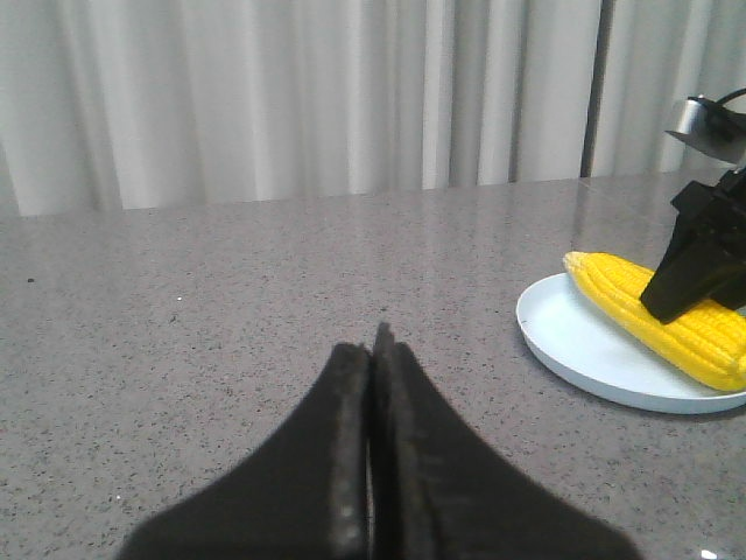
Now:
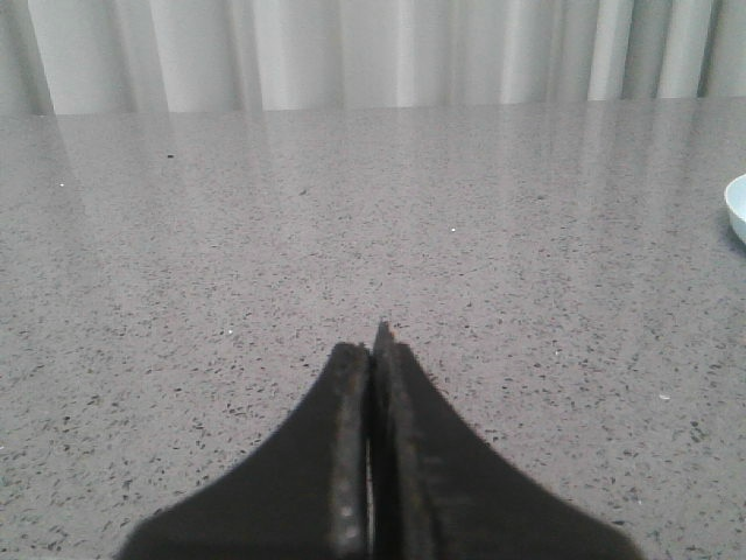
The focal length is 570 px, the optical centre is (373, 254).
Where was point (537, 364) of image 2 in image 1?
hidden
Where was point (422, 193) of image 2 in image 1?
[283, 310]
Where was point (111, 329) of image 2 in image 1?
[2, 507]
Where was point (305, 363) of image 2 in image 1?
hidden
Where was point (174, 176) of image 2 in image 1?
[37, 307]
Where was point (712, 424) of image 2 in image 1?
hidden
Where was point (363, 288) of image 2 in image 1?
[235, 430]
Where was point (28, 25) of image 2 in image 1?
out of view
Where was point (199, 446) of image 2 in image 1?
out of view
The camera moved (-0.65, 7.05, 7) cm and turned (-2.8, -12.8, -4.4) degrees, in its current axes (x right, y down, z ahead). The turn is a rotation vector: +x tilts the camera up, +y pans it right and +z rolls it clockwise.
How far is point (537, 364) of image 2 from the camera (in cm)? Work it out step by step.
Match in image 1: hidden, so can't triangulate
Depth: about 24.2 cm
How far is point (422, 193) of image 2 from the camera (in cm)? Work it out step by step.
Match in image 1: (283, 310)
Lens distortion: small
Corrected for the turn = (283, 310) rotated by (2.8, 12.8, 4.4) degrees = (408, 279)
Shift in y = 279 - 193 = 86 px
Pixels from centre = 279 - 254 = 25 px
Depth = (focal length * move down - pixels from centre * move ahead) / shift = (570 * 7.05 - 25 * 7) / 86 = (4018.5 - 175) / 86 = 3843.5 / 86 = 44.7 cm
